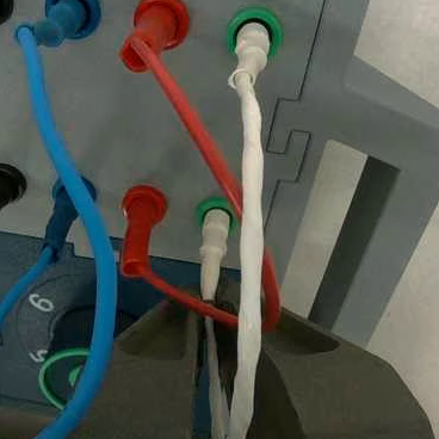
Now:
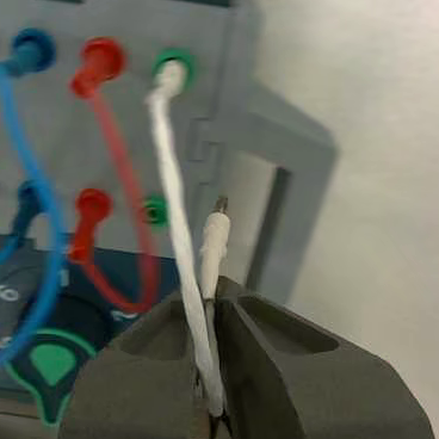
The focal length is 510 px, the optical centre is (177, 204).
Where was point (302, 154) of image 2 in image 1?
[415, 146]
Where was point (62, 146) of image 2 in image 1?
[107, 133]
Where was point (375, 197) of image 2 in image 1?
out of view
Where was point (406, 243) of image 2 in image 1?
out of view
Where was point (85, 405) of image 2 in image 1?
on the gripper
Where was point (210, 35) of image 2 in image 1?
out of view
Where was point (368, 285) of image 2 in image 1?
out of view
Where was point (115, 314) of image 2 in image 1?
hidden
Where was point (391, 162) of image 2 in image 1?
out of view
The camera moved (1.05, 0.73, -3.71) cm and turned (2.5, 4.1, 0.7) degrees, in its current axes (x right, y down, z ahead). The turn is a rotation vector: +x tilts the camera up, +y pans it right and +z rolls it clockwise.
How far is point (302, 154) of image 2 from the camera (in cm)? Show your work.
In image 1: (415, 146)
Lens distortion: small
Without the rotation = (415, 146) rotated by (-2.5, -4.1, -0.7) degrees = (371, 167)
Disparity in x = 371 - 302 = 69 px
Pixels from centre = 371 - 177 = 194 px
Depth = (focal length · move right - pixels from centre · move ahead) / disparity = (510 · 1.05 - 194 · (-3.71)) / 69 = (535.5 - (-719.74)) / 69 = 1255.24 / 69 = 18.2 cm
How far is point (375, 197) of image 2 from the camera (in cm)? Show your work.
In image 1: out of view, so can't triangulate
Depth ≈ 28.6 cm
